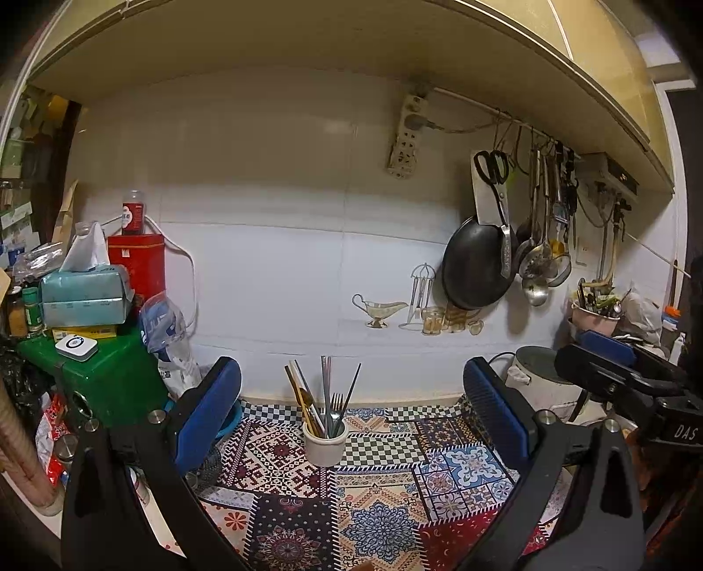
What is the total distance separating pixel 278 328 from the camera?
59.7 centimetres

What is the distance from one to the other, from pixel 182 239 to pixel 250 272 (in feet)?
0.600

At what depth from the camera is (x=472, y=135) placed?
54.8 centimetres

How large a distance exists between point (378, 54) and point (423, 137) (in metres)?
0.223

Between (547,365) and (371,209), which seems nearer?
(371,209)

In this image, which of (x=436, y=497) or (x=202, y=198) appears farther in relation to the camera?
(x=202, y=198)

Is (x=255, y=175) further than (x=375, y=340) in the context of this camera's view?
No

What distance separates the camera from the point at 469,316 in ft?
2.175

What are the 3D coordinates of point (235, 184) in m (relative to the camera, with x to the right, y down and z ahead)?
(-0.245, -0.210, 0.509)

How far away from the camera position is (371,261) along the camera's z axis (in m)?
0.591

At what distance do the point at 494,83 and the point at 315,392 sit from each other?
2.778ft

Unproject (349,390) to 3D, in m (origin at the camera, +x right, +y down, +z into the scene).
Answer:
(-0.005, 0.278, 0.660)

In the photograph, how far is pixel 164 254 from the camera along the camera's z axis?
0.509 m

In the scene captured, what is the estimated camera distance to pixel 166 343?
393 millimetres

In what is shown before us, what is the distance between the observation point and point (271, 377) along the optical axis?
0.624m

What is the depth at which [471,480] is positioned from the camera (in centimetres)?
42.6

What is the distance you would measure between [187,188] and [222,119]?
0.172 metres

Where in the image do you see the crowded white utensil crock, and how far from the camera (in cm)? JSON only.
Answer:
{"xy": [324, 444], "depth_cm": 44.6}
